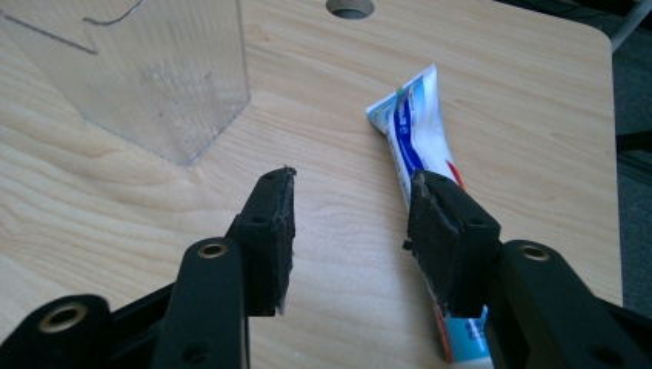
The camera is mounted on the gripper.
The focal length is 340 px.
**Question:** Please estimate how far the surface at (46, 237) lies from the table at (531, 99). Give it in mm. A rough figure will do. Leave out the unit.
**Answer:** 358

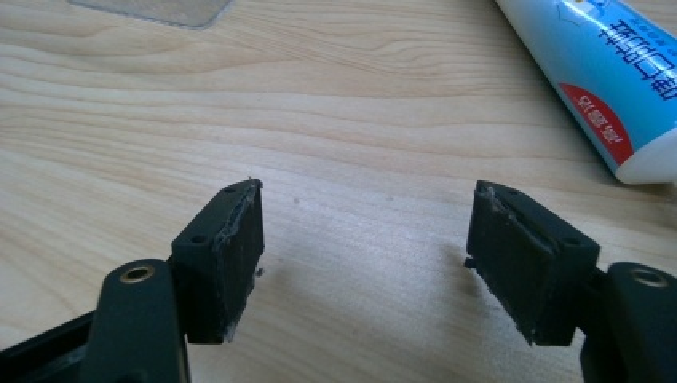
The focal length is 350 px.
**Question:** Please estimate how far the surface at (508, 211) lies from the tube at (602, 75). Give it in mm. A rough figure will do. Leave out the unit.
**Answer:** 70

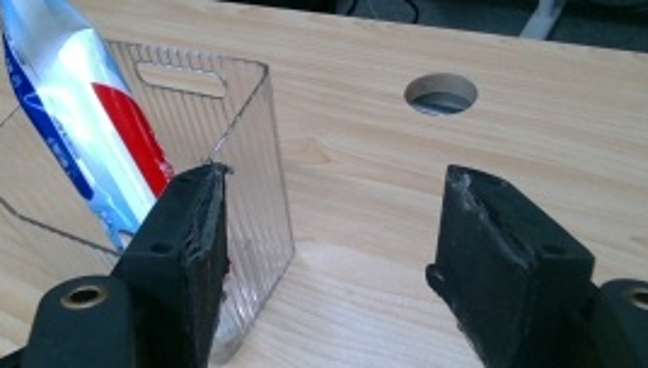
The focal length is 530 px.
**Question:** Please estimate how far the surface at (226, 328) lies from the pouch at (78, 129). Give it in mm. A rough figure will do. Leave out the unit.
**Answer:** 110

